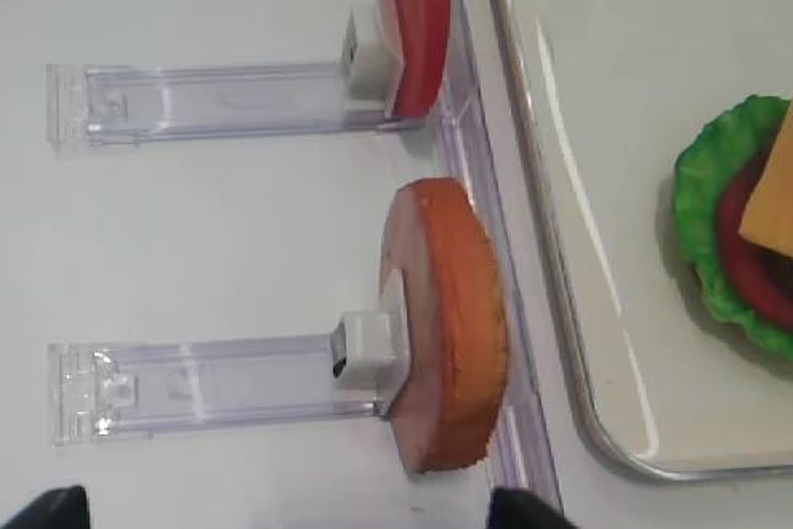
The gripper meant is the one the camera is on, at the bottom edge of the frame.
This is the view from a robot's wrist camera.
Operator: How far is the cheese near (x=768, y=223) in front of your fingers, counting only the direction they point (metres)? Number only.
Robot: 0.173
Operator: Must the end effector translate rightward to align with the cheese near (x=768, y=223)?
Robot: Yes.
